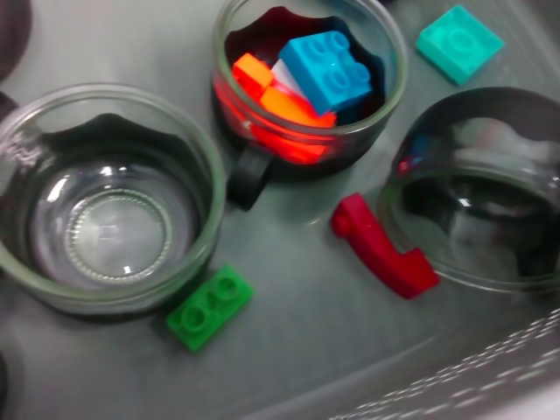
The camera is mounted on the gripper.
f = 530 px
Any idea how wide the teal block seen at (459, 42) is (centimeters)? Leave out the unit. 3.3
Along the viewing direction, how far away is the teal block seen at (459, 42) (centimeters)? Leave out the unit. 27.2
